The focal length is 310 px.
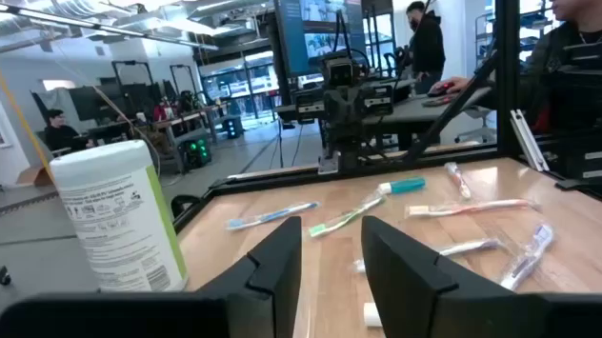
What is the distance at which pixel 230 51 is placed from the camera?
5743 millimetres

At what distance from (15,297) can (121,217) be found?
8.783 feet

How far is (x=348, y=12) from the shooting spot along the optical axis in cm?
145.2

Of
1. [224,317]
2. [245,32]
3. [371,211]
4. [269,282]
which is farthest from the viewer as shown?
[245,32]

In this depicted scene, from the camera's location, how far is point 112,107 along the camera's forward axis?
4.123 metres

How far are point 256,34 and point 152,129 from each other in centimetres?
261.5

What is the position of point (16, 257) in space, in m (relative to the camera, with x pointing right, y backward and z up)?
(-2.640, -2.833, -0.823)

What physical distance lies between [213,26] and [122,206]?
6137 millimetres

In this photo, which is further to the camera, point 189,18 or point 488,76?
point 189,18

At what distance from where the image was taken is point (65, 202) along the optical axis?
0.355 meters

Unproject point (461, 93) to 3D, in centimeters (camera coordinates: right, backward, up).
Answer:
(35.9, -68.8, 16.8)

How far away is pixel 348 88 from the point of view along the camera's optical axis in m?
0.582

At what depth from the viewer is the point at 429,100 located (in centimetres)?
125.7

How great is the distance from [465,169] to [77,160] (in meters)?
0.692

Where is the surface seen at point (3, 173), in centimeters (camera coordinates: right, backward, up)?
(-481.4, -495.1, -7.8)

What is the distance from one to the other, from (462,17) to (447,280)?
5.425 m

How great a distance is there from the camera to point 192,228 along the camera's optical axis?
2.065 ft

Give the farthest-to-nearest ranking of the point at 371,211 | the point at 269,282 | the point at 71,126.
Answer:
1. the point at 71,126
2. the point at 371,211
3. the point at 269,282

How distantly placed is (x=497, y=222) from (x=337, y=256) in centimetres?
24.1

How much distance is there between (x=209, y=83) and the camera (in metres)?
5.677

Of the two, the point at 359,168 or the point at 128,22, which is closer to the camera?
the point at 359,168

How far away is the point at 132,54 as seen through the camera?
532.3 cm
